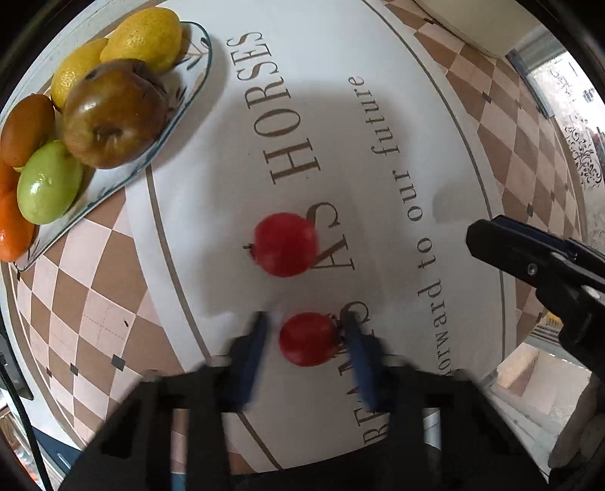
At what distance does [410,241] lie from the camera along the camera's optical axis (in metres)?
0.132

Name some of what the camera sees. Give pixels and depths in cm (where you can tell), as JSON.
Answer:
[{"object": "oval plate", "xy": [204, 56]}, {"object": "printed mat", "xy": [340, 125], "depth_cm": 12.6}]

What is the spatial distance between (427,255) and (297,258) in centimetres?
8.7

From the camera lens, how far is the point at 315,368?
13.1cm

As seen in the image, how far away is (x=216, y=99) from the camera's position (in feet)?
0.391

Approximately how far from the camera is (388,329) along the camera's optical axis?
0.133 m

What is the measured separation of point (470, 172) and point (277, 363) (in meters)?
0.192

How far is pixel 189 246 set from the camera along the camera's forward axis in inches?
4.82

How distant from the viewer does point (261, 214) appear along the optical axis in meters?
0.125

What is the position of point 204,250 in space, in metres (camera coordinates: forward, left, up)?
(0.123, 0.056, 0.003)

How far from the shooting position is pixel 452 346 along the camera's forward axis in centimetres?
13.8

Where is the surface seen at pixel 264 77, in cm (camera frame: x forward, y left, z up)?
(12.1, 2.7, 12.1)

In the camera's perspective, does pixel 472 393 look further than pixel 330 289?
No

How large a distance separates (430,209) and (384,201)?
0.034m

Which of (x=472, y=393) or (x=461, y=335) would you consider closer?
(x=472, y=393)

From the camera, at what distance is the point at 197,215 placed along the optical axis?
0.122 meters

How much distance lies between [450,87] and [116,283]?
0.998 feet

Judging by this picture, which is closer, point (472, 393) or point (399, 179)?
point (472, 393)
